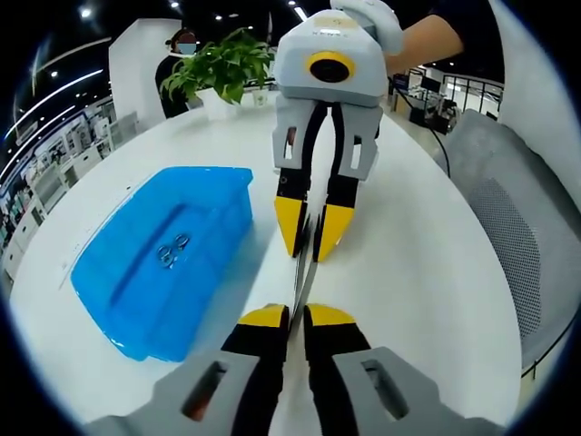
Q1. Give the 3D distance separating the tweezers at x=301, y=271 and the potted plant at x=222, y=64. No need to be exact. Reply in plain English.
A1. About 60 centimetres, straight-line.

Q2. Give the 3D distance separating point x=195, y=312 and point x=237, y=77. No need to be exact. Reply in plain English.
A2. About 61 centimetres, straight-line.

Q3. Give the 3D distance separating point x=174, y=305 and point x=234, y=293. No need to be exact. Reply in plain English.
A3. About 5 centimetres, straight-line.

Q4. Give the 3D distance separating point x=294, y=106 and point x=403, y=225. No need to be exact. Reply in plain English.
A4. About 16 centimetres, straight-line.

